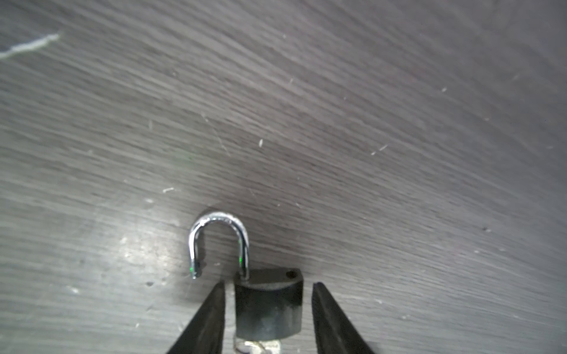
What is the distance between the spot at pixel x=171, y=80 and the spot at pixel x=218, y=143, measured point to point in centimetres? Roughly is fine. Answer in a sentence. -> The Euclidean distance from the spot at pixel x=171, y=80 to the spot at pixel x=218, y=143 measures 3 cm.
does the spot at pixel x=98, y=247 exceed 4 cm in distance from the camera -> Yes
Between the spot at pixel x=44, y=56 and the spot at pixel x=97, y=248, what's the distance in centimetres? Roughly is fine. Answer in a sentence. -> The spot at pixel x=97, y=248 lies at a distance from the spot at pixel x=44, y=56 of about 7 cm.
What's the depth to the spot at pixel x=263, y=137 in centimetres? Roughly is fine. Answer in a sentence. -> In camera coordinates, the spot at pixel x=263, y=137 has a depth of 9 cm.
